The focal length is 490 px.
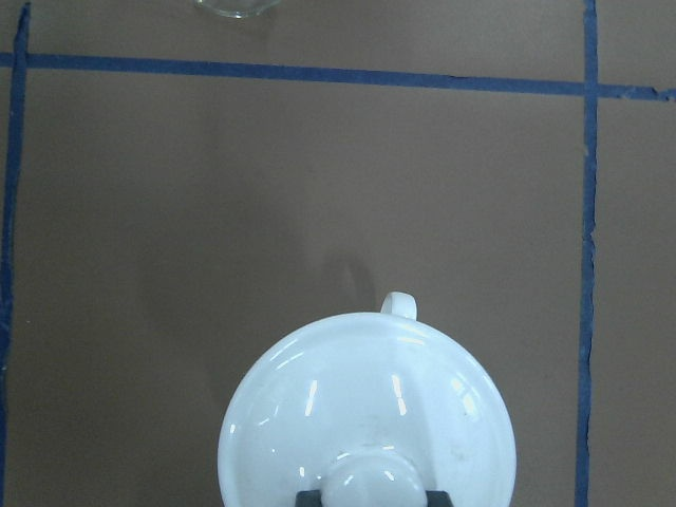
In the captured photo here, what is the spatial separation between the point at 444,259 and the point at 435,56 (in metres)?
0.143

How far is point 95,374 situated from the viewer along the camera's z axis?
1.078 feet

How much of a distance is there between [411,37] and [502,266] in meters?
0.174

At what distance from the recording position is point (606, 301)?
0.347m

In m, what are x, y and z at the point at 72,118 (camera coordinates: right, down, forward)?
(-0.181, -0.094, 0.334)

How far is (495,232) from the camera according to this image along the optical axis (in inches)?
13.58

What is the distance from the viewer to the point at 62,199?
33.2 cm

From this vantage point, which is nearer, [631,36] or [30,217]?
[30,217]

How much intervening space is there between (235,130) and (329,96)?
6.9cm

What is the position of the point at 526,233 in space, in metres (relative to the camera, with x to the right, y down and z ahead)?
(0.132, -0.016, 0.346)

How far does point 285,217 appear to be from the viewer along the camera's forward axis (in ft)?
1.111

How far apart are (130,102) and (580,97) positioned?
316mm

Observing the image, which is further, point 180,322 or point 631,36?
point 631,36

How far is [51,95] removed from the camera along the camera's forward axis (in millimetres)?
334

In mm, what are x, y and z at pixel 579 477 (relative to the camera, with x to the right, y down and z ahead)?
(168, 154, 341)

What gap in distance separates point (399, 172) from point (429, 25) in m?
0.107

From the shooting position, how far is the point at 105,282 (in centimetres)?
33.1

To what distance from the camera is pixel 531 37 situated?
351mm

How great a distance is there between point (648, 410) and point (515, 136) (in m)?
0.215

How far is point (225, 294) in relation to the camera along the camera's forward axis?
335mm
